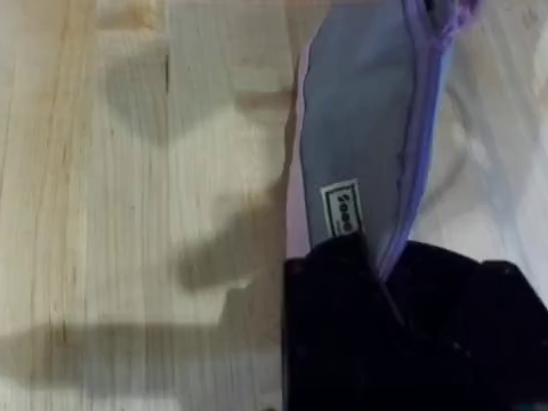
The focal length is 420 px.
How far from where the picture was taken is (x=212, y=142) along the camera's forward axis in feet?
0.897

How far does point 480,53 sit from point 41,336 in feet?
1.267

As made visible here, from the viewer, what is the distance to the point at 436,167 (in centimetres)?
30.8

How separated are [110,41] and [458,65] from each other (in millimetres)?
272

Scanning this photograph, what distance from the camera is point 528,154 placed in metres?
0.332

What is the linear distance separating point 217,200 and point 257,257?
44mm

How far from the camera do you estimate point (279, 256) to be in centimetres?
25.7

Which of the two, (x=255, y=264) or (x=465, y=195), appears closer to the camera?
(x=255, y=264)

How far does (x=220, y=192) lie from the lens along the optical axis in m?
0.263

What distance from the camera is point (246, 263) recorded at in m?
0.251

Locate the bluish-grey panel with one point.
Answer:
(362,126)

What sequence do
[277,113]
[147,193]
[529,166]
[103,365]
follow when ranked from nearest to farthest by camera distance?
[103,365]
[147,193]
[277,113]
[529,166]

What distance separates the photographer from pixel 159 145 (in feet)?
0.866

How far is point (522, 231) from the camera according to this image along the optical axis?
1.001 feet

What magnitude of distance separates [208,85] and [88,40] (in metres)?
0.083

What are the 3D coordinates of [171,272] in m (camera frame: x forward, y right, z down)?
(0.239, -0.059, 0.039)

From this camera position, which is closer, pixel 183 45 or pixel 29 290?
pixel 29 290

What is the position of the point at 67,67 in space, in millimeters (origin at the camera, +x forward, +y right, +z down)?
(268, -132, -88)
